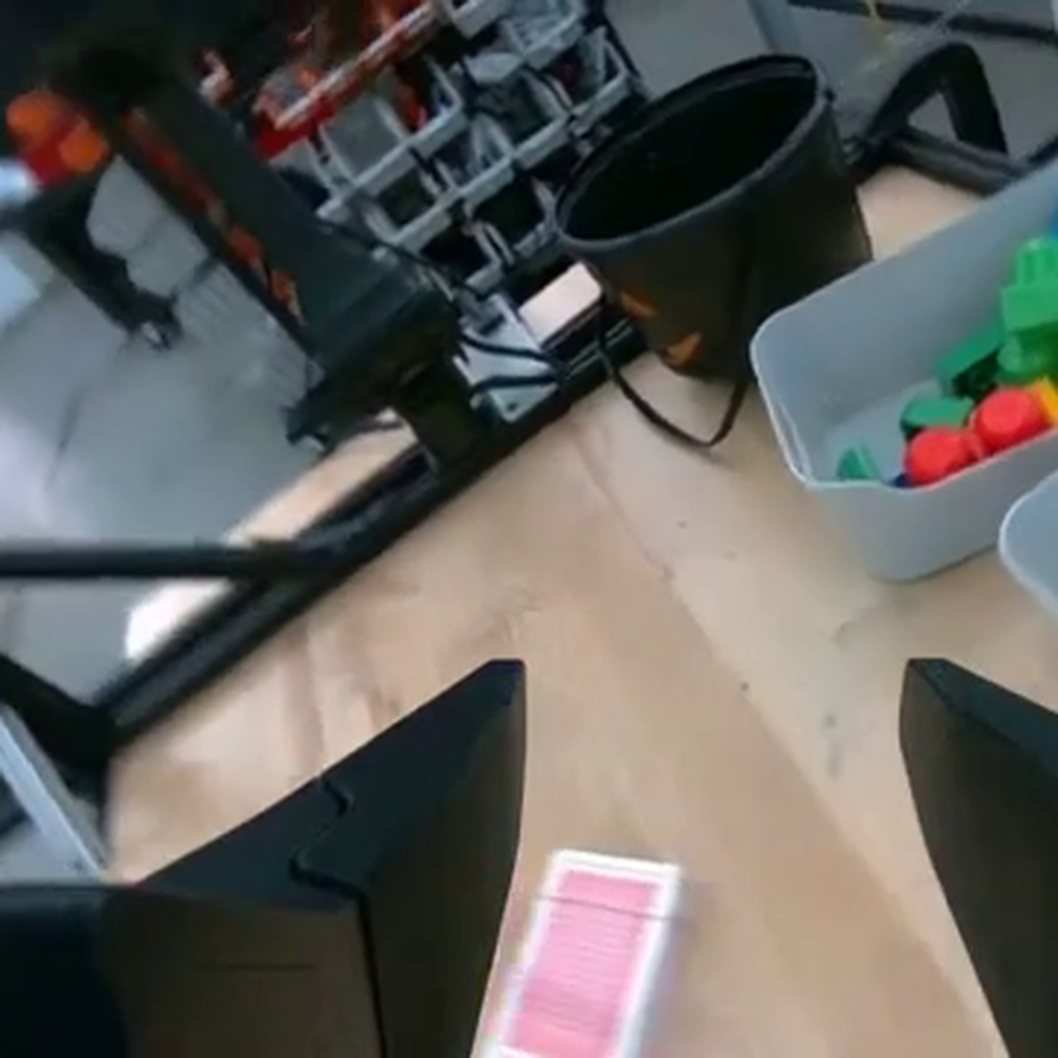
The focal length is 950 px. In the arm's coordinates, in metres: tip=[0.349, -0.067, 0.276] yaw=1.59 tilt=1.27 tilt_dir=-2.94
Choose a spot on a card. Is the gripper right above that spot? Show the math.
Card: at (571, 956)
Going straight down, the gripper lands: below the image
Offset right in the image ≈ -0.179 m
Offset up in the image ≈ 0.113 m
Image right, in the arm's axes = (cos(yaw), sin(yaw)) = (cos(1.59), sin(1.59)) = (-0.019, 1.000)
Image up, in the arm's axes = (-sin(yaw), cos(yaw)) = (-1.000, -0.019)
Move = offset right × image right + offset up × image up = -0.179 × (-0.019, 1.000) + 0.113 × (-1.000, -0.019) = (-0.110, -0.181) m
Target = tip + move = (0.349, -0.067) + (-0.110, -0.181) = (0.239, -0.248) m
Length of the move = √((-0.110)² + (-0.181)²) = 0.212 m
Lined up (within 0.02 m)? 0.212 ≥ 0.02, so no
